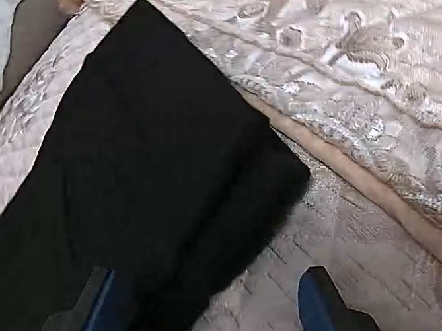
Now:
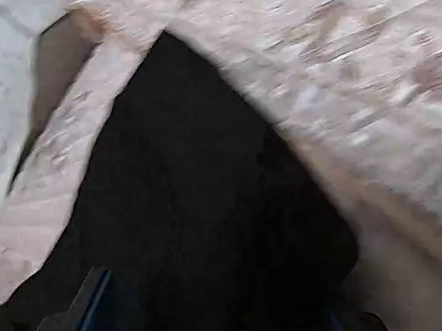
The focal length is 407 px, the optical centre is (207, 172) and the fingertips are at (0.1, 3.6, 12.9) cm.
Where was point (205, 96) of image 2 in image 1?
[175, 60]
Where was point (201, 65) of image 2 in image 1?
[169, 29]
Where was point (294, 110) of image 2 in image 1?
[244, 67]
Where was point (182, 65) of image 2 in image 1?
[153, 29]
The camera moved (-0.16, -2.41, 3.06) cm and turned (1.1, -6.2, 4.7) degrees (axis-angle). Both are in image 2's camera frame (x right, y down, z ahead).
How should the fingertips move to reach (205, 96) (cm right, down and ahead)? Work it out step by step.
Same point in image 1: (175, 60)
Lens distortion: too large to triangulate
Estimated depth ≈ 18.0 cm
Right of the camera = (x - centre x) × depth / focal length = (205 - 207) × 18.0 / 407 = -0.1 cm
Down from the camera = (y - centre y) × depth / focal length = (96 - 172) × 18.0 / 407 = -3.4 cm
Offset = (right, down, depth) - fingertips = (-0.1, -3.4, 18.0) - (0.1, 3.6, 12.9) = (-0.2, -7.0, 5.1) cm
If I closed now, would that point be between the fingertips? no
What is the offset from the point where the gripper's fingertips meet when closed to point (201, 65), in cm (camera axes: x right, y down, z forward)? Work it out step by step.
Same point in image 1: (169, 29)
Lens distortion: too large to triangulate
Estimated depth ≈ 19.5 cm
Right of the camera ≈ -0.3 cm
Down from the camera ≈ -5.3 cm
Offset = (right, down, depth) - fingertips = (-0.3, -5.3, 19.5) - (0.1, 3.6, 12.9) = (-0.4, -8.9, 6.6) cm
If I closed now, would that point be between the fingertips? no
